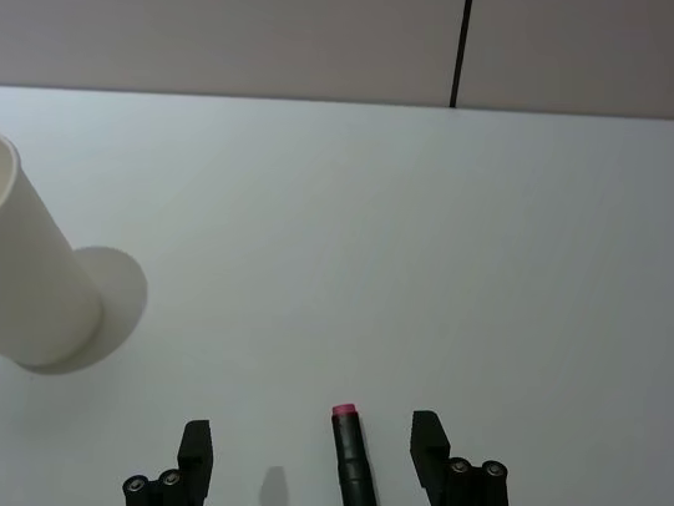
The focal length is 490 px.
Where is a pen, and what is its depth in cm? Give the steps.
Position in the image: (353, 466)
Edges: (338, 474), (370, 468)
Size in pixels = √((370 - 338)² + (474 - 468)²) = 33 px
Physical size ≈ 1.6 cm
Distance = focal length × physical size / size in pixels = 490 × 1.6 / 33 = 23.8 cm
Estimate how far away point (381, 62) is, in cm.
37.9
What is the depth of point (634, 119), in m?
0.368
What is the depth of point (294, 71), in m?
0.403
